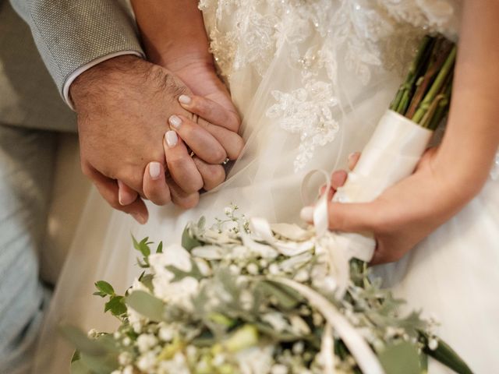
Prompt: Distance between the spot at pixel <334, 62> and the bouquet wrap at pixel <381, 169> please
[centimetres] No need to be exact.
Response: Close to 12 centimeters.

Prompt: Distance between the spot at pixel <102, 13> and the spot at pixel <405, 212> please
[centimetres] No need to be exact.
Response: Close to 40 centimeters.

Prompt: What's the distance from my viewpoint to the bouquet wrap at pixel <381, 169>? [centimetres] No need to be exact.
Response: Roughly 63 centimeters from the viewpoint.

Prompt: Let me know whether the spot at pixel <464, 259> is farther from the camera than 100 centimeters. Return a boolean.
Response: False

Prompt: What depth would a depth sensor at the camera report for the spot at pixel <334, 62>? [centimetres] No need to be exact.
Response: About 68 centimeters from the camera.

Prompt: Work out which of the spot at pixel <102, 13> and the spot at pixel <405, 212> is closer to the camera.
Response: That would be the spot at pixel <405, 212>.

